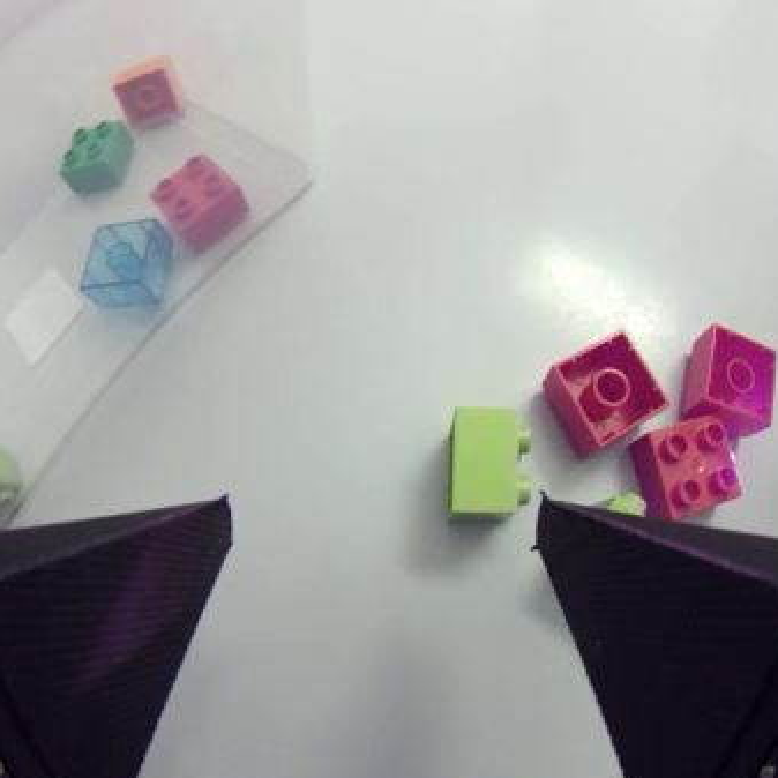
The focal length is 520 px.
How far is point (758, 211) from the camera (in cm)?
20.7
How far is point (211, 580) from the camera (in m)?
0.10
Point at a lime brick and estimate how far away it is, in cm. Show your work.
Position in the image: (479, 462)
Opposite edges: (489, 407), (489, 520)
Span in pixels = 520 − 407 = 113 px
Physical span ≈ 3.3 cm
Depth = focal length × physical span ÷ span in pixels = 520 × 3.3 ÷ 113 = 15.2 cm
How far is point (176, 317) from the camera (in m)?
0.21
